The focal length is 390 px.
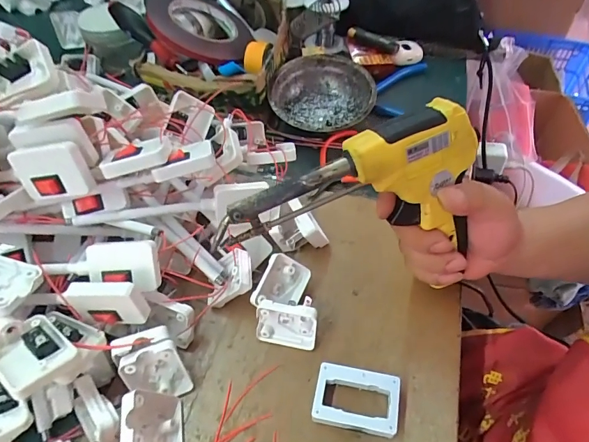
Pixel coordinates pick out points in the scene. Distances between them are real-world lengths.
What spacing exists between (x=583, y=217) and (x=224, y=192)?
0.330m

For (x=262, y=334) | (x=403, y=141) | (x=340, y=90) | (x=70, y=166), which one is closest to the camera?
(x=403, y=141)

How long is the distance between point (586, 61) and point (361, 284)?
5.159ft

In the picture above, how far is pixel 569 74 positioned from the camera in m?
1.459

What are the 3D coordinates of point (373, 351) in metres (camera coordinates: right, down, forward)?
(0.065, 0.108, 0.319)

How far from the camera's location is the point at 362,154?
24.3 cm

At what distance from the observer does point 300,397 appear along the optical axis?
301 millimetres

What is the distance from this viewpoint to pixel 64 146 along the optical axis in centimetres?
27.8

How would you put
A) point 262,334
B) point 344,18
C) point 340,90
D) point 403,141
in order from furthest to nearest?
point 344,18 → point 340,90 → point 262,334 → point 403,141

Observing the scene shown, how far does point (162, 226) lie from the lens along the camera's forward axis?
34.1 cm

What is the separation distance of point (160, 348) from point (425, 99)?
0.467m

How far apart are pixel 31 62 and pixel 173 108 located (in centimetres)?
10.6

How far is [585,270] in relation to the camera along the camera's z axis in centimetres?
33.7

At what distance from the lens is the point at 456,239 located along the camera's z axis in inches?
11.75

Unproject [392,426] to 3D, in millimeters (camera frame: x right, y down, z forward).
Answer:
(69, 143, 269)

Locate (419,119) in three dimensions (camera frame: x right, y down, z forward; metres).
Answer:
(0.082, -0.066, 0.249)

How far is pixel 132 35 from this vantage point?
1.618 ft

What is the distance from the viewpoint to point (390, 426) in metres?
0.269

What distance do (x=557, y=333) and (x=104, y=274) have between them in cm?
92.8

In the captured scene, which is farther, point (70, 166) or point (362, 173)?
point (70, 166)

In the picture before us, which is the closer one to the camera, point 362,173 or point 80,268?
point 362,173

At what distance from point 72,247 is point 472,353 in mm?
402
